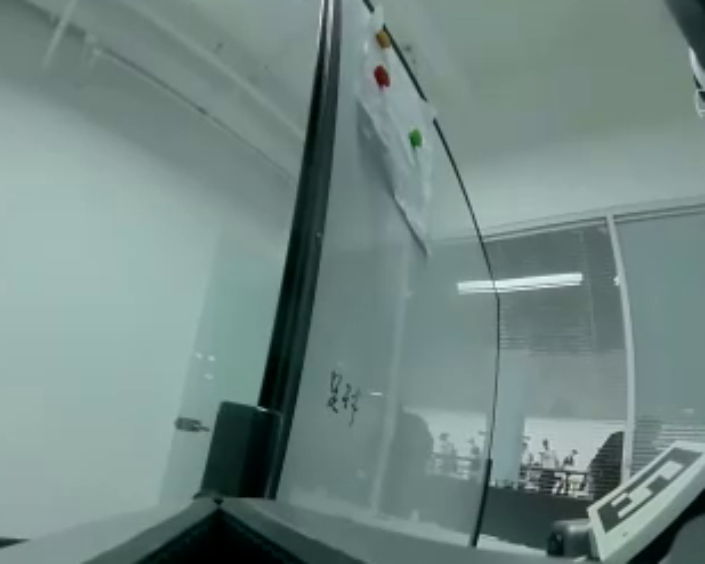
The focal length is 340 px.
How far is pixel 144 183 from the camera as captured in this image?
206.2 centimetres

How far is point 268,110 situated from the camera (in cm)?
265.2

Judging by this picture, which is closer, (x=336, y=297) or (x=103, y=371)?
(x=336, y=297)

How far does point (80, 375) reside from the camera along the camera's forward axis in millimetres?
1481

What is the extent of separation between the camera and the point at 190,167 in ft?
7.955

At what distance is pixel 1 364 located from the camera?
3.614ft

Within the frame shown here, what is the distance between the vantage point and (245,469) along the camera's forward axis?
135 mm

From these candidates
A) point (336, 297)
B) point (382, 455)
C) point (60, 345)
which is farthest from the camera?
point (60, 345)

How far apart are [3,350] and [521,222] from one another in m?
2.975

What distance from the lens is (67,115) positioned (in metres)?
1.612

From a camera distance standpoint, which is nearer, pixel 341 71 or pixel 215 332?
pixel 341 71

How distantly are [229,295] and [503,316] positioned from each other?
184.3cm

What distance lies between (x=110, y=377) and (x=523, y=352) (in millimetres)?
2332

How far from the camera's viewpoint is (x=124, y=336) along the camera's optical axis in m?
1.766

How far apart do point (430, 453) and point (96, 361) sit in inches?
76.94

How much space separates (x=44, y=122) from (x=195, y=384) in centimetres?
201.3

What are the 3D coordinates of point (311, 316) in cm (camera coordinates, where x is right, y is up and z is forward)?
(-2.4, -2.0, 20.4)

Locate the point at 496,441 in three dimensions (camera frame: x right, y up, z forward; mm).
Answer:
(765, -767, 1695)

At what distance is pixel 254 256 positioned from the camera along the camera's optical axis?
2832mm

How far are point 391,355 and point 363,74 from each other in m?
0.281

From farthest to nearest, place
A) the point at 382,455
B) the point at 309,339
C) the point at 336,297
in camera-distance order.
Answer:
the point at 382,455 → the point at 336,297 → the point at 309,339

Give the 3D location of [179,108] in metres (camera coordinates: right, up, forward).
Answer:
(-1.274, 1.450, 2.415)
